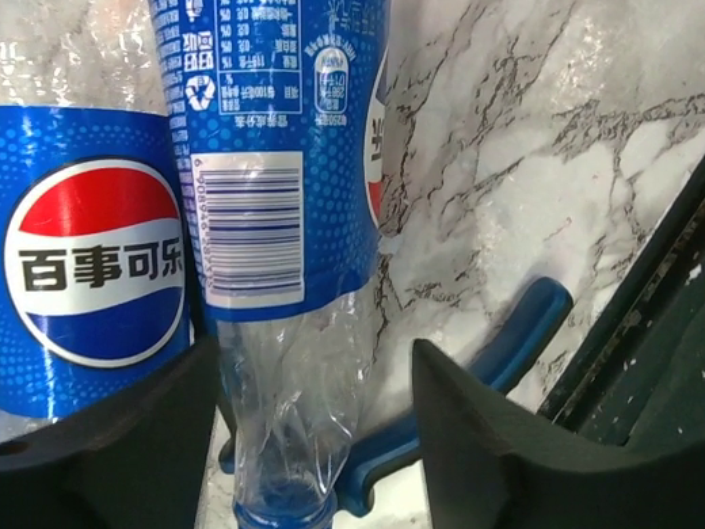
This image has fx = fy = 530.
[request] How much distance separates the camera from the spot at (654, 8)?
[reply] 14.9 cm
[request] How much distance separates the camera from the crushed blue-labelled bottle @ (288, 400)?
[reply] 13.3 cm
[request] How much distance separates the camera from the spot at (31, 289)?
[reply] 12.5 cm
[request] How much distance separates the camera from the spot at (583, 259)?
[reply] 17.0 cm
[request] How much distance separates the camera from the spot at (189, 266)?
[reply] 15.6 cm
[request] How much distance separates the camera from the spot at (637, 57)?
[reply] 15.3 cm
